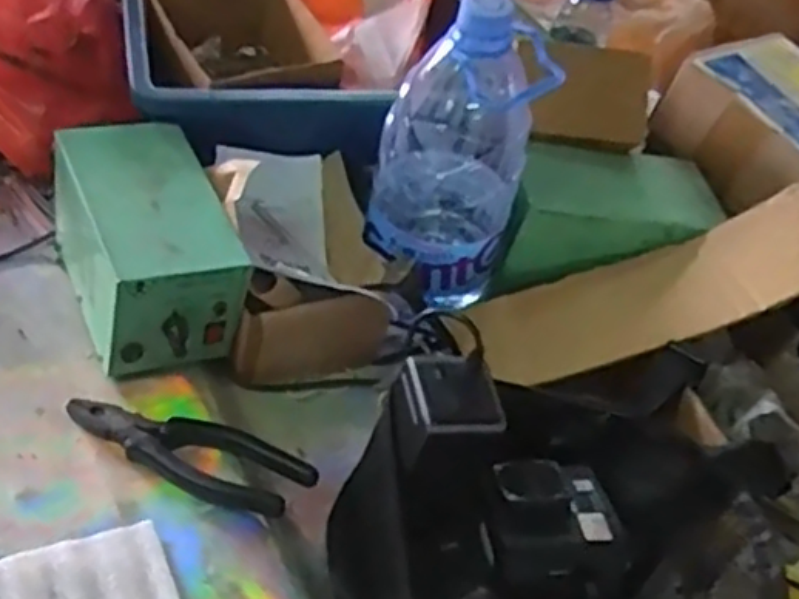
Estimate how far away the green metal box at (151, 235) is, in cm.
62.3
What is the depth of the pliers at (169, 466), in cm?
57.3
